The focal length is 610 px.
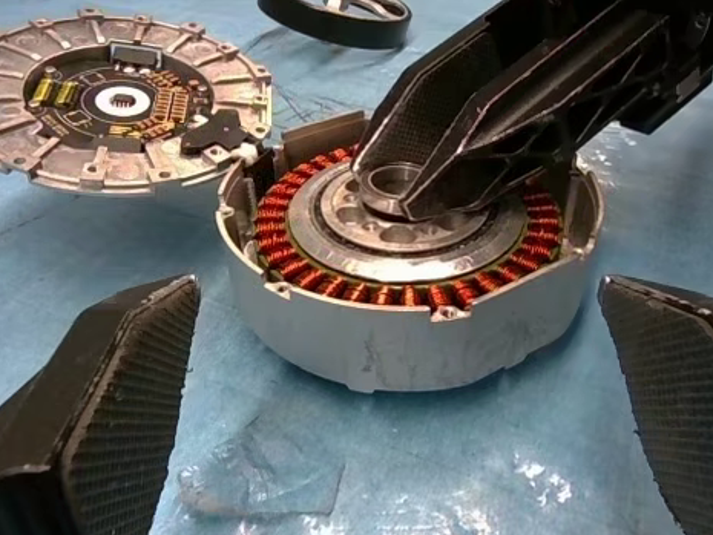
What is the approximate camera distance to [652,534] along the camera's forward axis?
0.12 m

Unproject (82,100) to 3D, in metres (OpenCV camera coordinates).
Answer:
(-0.084, -0.051, 0.181)

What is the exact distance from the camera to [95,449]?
0.07 metres

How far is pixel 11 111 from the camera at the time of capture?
0.544 feet

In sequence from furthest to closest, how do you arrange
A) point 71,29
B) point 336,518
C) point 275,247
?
point 71,29
point 275,247
point 336,518

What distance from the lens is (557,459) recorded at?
130mm

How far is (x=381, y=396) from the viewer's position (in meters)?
0.14

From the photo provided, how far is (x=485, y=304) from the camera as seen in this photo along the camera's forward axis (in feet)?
0.40

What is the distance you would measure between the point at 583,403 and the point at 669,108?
0.256ft

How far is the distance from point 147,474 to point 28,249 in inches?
5.35

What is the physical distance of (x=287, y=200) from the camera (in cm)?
16.5

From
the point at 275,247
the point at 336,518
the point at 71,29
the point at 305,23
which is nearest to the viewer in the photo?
the point at 336,518

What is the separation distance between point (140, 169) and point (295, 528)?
0.10 metres

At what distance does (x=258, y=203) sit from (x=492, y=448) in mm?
89

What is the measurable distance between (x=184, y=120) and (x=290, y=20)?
0.14 m

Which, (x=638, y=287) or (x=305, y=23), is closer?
(x=638, y=287)

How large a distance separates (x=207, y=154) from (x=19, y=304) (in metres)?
0.07

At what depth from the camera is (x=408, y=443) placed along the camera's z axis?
0.13 metres

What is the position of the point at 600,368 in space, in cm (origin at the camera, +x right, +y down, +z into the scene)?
(5.9, 2.5, 14.8)

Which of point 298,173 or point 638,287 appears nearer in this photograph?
point 638,287

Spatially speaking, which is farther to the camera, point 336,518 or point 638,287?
point 336,518

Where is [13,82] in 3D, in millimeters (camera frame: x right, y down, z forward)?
(-102, -55, 175)

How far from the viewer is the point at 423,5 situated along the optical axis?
37.2 centimetres
